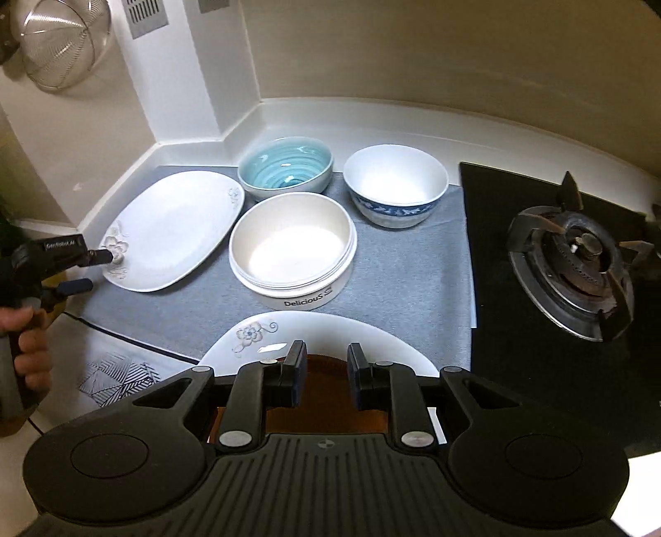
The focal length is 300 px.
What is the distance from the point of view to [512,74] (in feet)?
1.162

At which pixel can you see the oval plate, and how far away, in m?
[174, 231], 0.382 m

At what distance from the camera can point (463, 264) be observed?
291mm

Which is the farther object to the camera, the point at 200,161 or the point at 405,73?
the point at 200,161

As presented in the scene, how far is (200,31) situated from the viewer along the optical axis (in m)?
0.312

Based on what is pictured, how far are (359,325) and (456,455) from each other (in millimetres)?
203

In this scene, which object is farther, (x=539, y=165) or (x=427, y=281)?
(x=539, y=165)

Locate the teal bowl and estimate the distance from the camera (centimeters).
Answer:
(286, 166), 41.0 centimeters

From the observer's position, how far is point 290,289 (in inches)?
10.32

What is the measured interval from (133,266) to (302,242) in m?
0.228

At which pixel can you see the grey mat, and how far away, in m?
(405,285), 0.304 m

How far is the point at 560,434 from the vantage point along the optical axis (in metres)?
0.048

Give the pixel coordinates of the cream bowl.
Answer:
(292,248)

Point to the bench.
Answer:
(372,119)

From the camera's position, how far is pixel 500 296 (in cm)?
28.5

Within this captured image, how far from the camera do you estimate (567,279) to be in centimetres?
27.0

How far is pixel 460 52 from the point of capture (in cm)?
35.8

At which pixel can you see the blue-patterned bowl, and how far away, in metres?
(395,184), 0.365 metres

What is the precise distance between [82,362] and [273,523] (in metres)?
0.367

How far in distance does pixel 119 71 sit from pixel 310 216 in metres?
0.415

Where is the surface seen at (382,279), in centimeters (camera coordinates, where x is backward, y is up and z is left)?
(-31.2, -0.2, -5.8)

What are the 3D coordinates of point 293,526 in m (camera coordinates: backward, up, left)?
(-0.035, -0.037, 0.005)

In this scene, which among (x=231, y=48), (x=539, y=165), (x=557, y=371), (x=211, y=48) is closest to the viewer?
(x=557, y=371)
